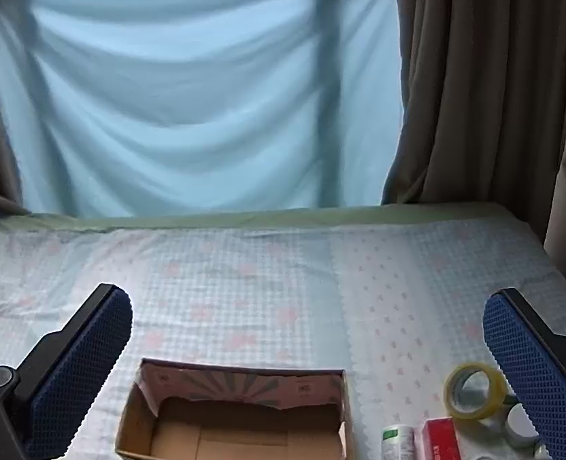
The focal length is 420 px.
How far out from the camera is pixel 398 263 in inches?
35.86

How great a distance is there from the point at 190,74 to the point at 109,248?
529 mm

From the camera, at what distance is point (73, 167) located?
4.200ft

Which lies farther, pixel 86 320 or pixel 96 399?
pixel 96 399

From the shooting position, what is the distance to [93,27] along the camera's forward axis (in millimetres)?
1025

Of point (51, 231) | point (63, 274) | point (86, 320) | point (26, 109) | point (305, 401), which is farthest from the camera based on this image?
point (26, 109)

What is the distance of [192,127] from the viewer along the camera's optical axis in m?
1.198

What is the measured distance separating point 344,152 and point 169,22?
646 millimetres

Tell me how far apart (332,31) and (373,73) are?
0.168 m

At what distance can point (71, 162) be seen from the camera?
1270 millimetres

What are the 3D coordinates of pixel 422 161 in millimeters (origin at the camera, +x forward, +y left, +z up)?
(1045, -364, 174)

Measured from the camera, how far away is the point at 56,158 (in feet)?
4.143

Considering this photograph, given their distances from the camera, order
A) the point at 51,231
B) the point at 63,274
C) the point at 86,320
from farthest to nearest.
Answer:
the point at 51,231 → the point at 63,274 → the point at 86,320

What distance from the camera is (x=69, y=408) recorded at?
86mm

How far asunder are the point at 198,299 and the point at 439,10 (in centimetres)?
81.7

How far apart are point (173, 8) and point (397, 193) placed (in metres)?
0.817

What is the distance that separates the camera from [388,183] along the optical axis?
1144 millimetres

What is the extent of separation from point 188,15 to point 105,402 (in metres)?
0.961

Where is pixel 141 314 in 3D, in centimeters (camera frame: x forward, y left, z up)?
(83.0, 29.3, -18.1)

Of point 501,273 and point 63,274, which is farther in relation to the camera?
point 63,274

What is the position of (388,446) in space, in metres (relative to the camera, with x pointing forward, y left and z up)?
(0.539, -0.145, -0.321)

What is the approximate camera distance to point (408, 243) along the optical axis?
95.6 cm

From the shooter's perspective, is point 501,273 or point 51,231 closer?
point 501,273
